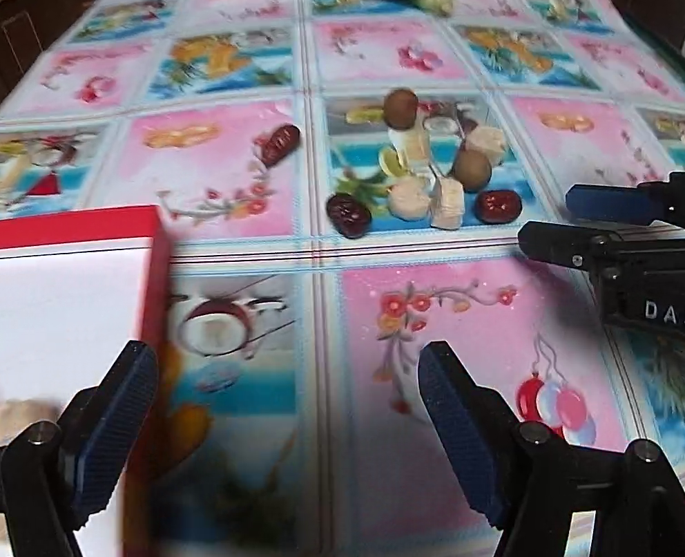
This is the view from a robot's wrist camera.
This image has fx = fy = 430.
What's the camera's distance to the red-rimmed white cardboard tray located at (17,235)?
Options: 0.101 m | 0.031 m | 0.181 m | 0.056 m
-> 0.181 m
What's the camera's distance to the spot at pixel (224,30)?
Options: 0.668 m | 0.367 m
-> 0.367 m
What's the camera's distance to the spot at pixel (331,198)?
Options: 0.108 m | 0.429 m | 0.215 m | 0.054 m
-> 0.215 m
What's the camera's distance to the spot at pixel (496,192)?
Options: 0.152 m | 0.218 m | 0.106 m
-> 0.218 m
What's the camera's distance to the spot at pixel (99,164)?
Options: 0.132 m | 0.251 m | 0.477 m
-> 0.251 m
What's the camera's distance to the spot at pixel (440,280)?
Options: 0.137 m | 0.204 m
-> 0.204 m
